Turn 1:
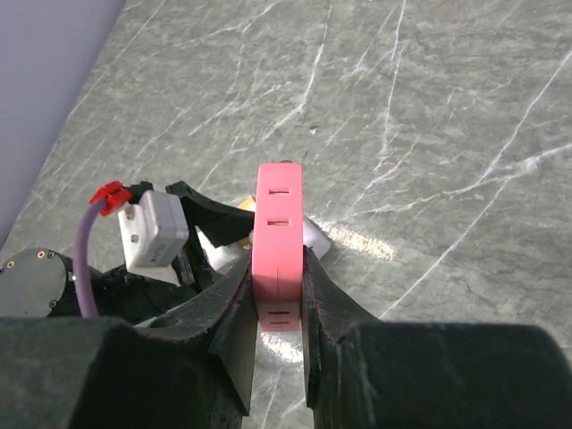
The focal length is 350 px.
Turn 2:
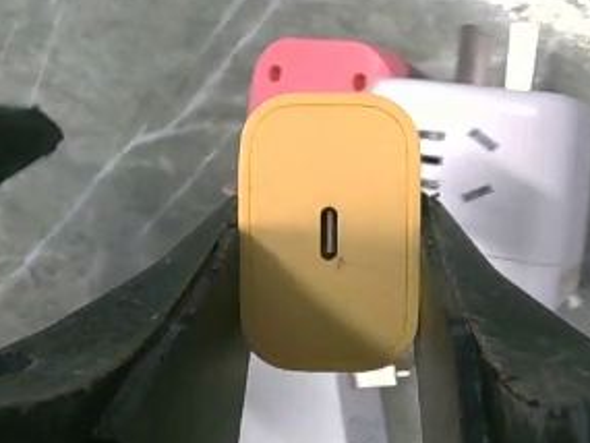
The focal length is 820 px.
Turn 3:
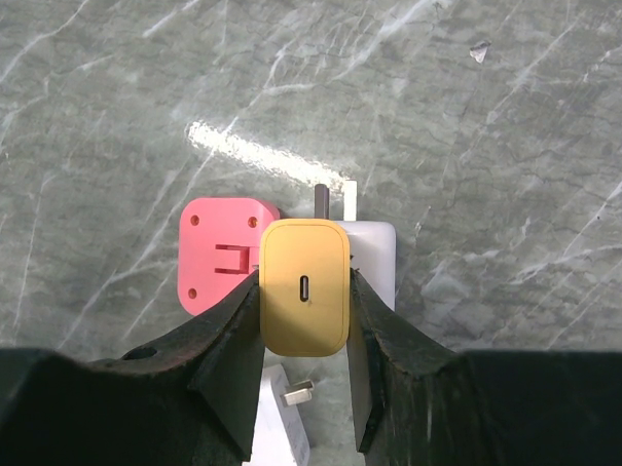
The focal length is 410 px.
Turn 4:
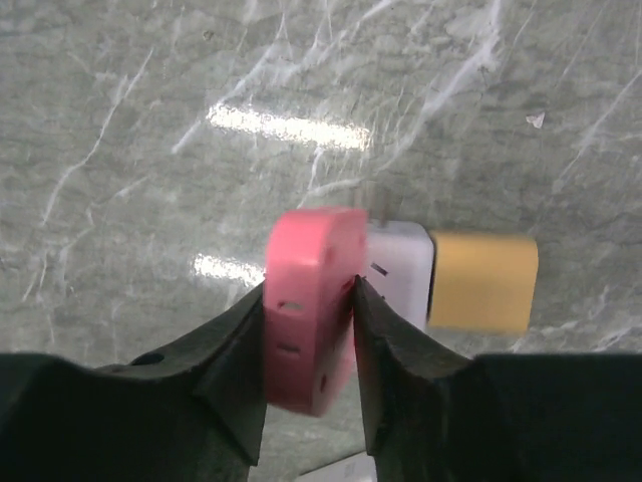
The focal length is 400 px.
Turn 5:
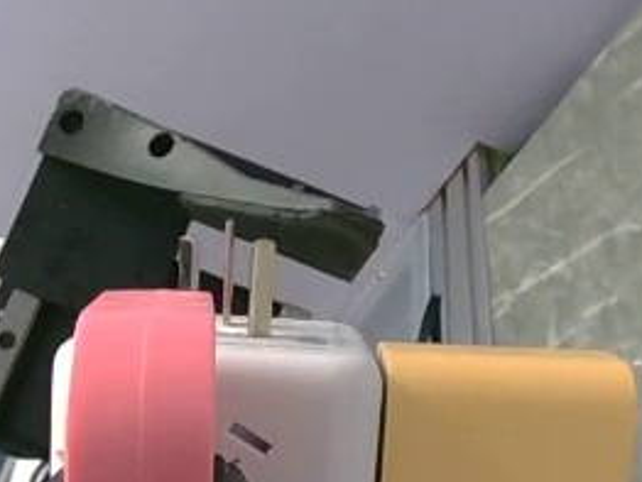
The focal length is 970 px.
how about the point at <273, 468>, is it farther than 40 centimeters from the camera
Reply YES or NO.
NO.

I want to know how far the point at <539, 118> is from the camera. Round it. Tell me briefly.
It's 75 centimeters away.

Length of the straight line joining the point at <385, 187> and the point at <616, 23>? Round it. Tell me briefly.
Roughly 20 centimeters in a straight line.

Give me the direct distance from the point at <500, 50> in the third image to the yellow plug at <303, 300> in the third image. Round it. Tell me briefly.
Just about 19 centimeters.

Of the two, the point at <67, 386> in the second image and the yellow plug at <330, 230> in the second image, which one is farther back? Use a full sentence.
The yellow plug at <330, 230> in the second image sits farther back.

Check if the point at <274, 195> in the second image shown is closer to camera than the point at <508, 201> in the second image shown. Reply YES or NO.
YES.

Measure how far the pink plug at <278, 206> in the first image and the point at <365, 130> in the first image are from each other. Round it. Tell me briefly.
Just about 32 centimeters.

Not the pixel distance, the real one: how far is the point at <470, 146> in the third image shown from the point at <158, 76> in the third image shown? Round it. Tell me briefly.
I'd say 19 centimeters.

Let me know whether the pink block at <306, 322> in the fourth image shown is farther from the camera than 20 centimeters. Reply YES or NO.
NO.

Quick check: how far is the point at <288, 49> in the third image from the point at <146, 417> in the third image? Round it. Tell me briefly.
approx 22 centimeters

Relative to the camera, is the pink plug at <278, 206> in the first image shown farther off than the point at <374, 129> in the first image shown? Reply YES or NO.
NO.

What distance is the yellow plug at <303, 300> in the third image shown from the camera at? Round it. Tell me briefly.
Maybe 13 centimeters.

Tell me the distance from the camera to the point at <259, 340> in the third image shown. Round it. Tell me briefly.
I'd say 13 centimeters.

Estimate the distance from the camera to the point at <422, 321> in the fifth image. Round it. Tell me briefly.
That's 72 centimeters.

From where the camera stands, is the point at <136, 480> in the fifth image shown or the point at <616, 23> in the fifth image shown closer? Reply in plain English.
Looks like the point at <136, 480> in the fifth image shown.

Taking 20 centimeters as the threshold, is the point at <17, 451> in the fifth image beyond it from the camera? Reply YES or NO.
YES.

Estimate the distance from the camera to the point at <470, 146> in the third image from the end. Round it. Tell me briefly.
Approximately 22 centimeters.

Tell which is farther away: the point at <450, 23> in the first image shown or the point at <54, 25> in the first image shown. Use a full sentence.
The point at <54, 25> in the first image shown is farther.

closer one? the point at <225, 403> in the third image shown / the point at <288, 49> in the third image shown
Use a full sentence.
The point at <225, 403> in the third image shown is closest.

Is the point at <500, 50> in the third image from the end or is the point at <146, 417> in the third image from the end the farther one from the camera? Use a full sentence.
The more distant is the point at <500, 50> in the third image from the end.

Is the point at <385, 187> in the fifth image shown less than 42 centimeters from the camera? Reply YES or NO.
NO.

